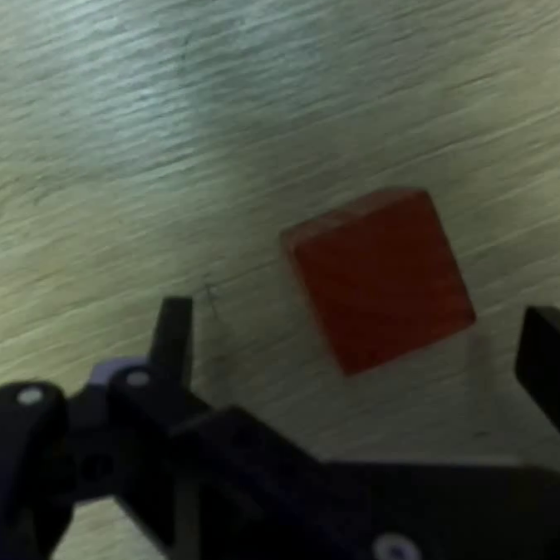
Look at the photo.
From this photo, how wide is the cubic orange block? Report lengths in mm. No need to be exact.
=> Around 41 mm
